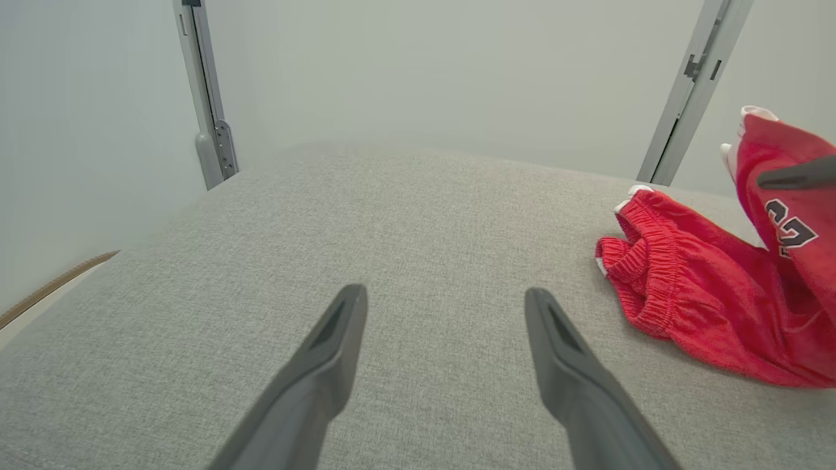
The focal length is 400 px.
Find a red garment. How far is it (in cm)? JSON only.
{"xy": [774, 312], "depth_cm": 22.8}
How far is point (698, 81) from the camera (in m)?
0.726
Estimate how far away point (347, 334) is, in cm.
8.7
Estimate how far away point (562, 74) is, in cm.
76.3
